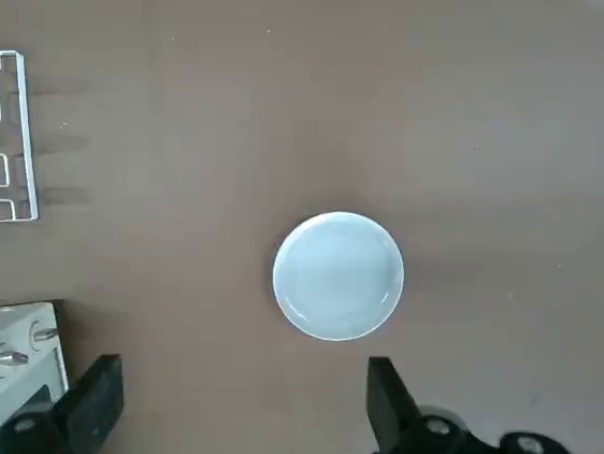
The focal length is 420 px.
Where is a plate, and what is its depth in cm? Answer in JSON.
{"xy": [338, 270], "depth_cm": 60.3}
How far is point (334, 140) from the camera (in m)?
0.591
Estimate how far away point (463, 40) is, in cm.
58.1
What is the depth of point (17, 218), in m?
0.592
